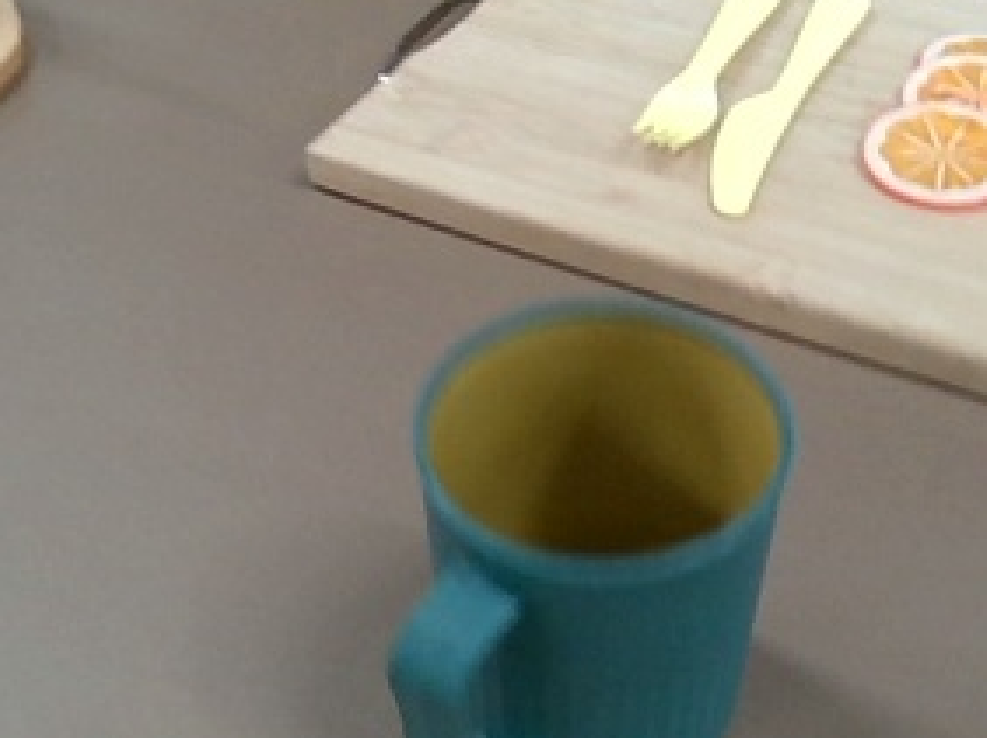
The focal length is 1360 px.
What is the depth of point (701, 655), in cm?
30.0
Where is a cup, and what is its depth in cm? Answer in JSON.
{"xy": [603, 445], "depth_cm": 33.6}
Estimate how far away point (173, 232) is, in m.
0.510
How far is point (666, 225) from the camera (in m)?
0.480
